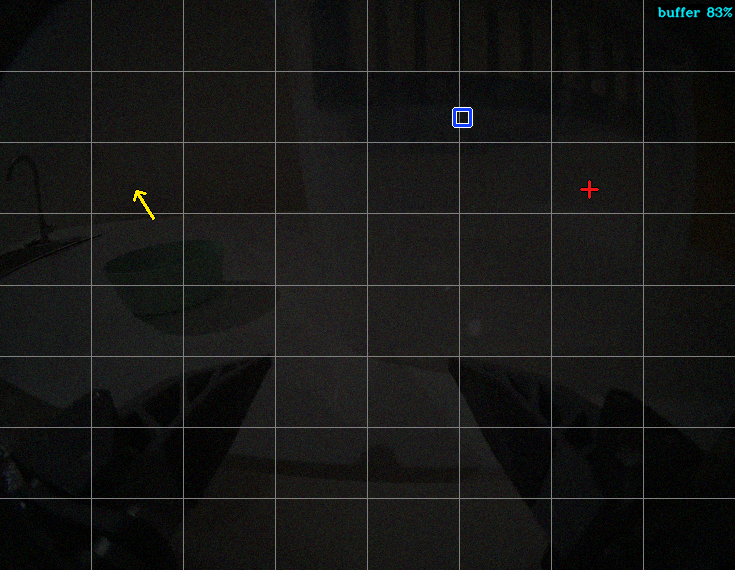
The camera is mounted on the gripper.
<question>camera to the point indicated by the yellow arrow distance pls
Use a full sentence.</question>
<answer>The depth of the point indicated by the yellow arrow is 114.1 centimetres.</answer>
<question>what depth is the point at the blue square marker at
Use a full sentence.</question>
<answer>The image puts the point at the blue square marker at a depth of 12.6 centimetres.</answer>
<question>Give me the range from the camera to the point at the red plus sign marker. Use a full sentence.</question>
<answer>In this image, the depth of the point at the red plus sign marker is roughly 13.9 centimetres.</answer>
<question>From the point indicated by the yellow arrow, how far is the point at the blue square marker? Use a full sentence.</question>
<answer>A straight line from the point indicated by the yellow arrow to the point at the blue square marker would be 153.1 centimetres long.</answer>
